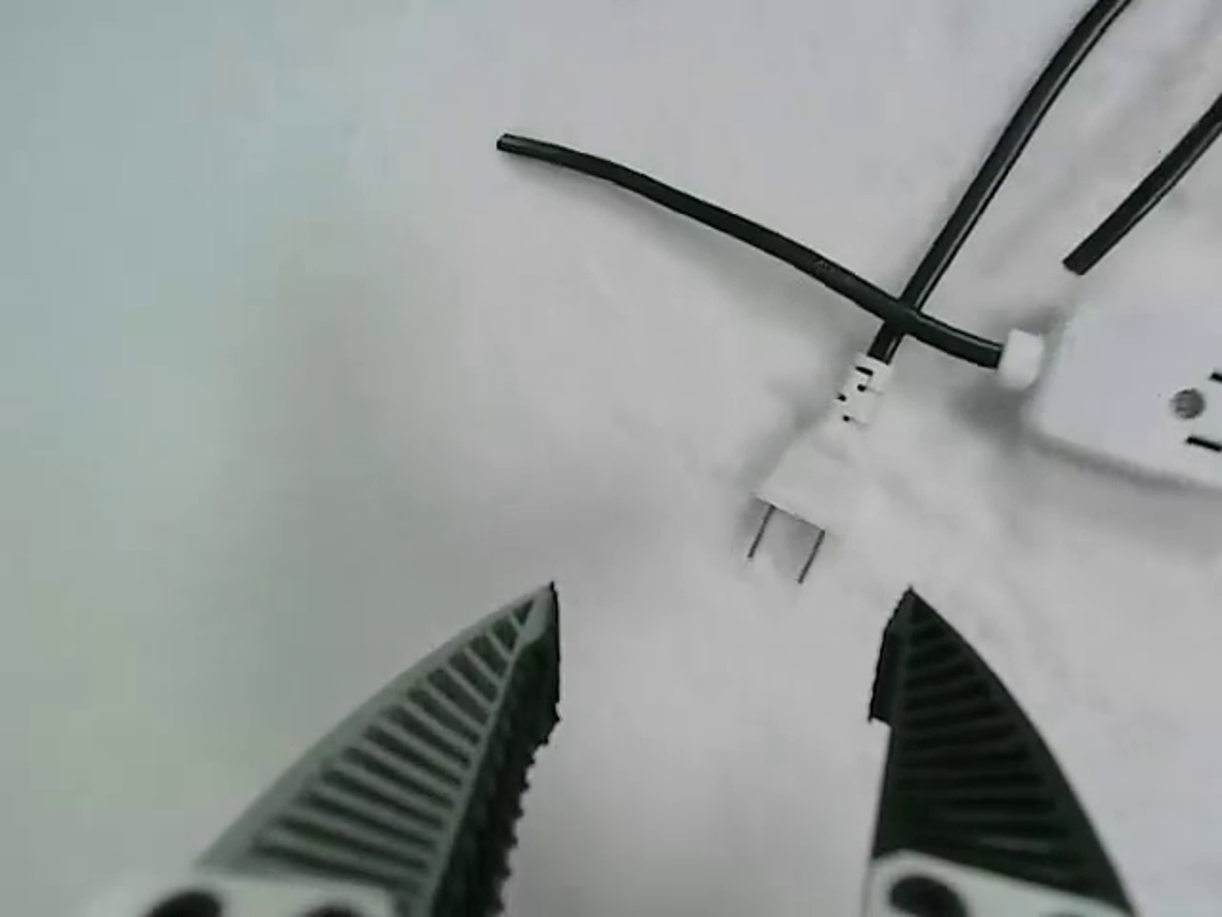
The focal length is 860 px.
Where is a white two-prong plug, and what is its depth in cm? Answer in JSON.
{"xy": [812, 486], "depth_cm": 21.2}
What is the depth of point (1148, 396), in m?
0.17
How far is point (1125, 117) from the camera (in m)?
0.18
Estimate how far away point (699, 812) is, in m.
0.23
